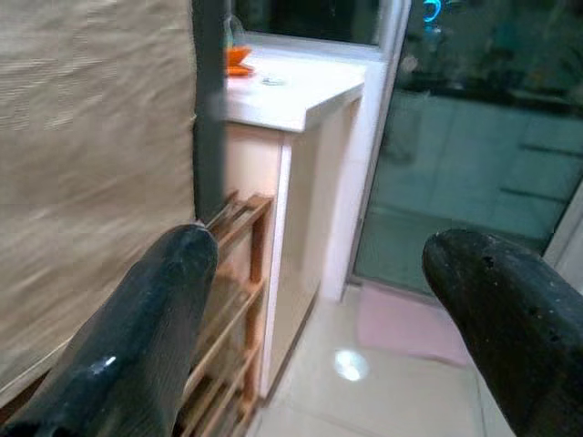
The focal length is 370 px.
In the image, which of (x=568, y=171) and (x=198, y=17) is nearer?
(x=198, y=17)

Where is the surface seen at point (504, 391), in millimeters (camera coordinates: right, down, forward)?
(42, 36, 73)

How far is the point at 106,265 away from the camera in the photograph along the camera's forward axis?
1.032 ft

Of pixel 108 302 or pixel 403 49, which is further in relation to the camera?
pixel 403 49

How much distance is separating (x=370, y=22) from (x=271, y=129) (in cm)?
60.0

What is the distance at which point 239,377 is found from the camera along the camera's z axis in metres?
0.761

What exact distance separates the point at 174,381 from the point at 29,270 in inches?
9.23

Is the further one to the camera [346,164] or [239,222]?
[346,164]

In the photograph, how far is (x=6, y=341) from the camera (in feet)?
0.797

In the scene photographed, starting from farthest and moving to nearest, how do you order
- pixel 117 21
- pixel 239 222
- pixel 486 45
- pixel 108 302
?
pixel 486 45 > pixel 239 222 > pixel 117 21 > pixel 108 302

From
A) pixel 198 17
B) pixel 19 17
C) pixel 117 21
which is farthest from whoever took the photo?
pixel 198 17

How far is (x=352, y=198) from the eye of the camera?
3.716 feet

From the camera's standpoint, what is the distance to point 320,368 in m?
1.031

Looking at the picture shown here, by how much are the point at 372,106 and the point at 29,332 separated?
37.83 inches

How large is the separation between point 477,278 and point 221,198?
49.4 cm

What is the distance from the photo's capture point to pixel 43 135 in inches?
9.64

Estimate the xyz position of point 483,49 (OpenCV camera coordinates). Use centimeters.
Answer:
(53.8, -46.0, 103.5)

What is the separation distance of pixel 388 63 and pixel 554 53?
437mm

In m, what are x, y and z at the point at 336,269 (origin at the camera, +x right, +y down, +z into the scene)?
(0.146, 0.189, 1.224)

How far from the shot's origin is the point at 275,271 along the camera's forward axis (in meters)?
0.746

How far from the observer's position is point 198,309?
0.088 meters

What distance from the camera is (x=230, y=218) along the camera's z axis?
0.557 metres

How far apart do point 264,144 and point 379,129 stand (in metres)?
0.608
